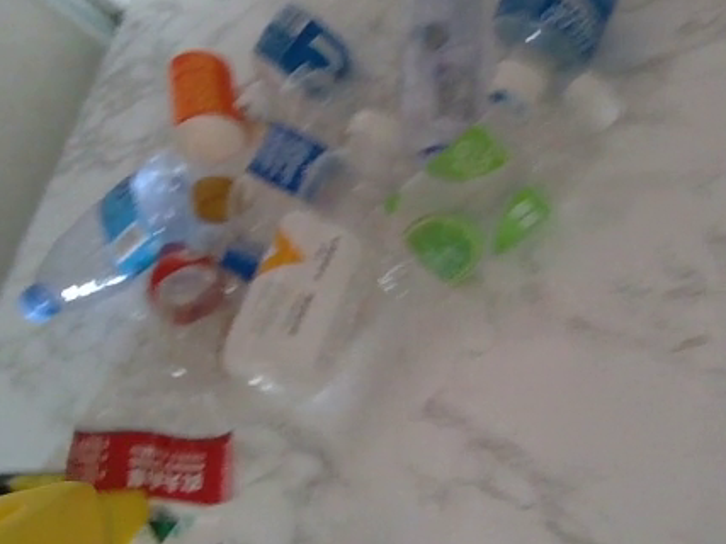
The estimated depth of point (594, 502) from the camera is 31.1 centimeters.
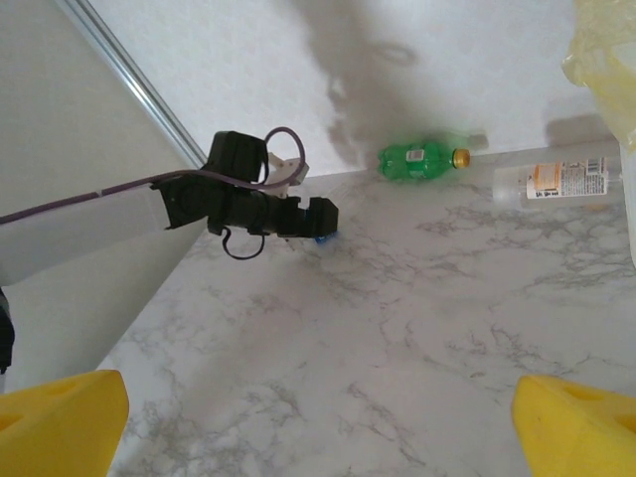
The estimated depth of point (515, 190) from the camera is 51.2 centimeters.
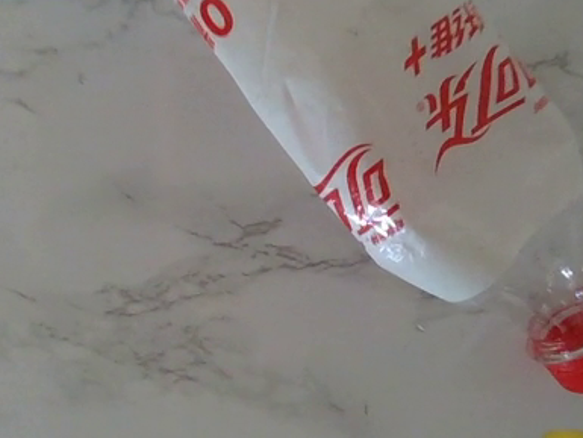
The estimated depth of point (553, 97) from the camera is 21.0 centimeters.
